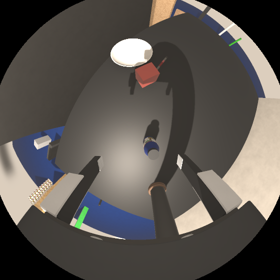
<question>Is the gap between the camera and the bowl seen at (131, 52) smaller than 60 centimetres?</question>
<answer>Yes.</answer>
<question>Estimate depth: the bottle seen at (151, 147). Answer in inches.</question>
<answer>Around 9.9 inches.</answer>
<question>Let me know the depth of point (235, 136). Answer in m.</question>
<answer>Around 0.354 metres.</answer>
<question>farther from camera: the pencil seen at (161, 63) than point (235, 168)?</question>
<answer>No.</answer>
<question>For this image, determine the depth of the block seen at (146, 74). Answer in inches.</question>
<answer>Around 8.9 inches.</answer>
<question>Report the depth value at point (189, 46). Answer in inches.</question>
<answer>Around 9.4 inches.</answer>
